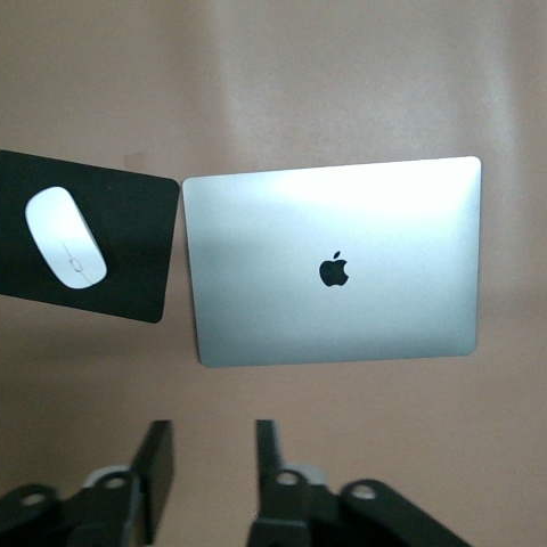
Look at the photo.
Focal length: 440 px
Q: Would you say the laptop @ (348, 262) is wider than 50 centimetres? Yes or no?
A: no
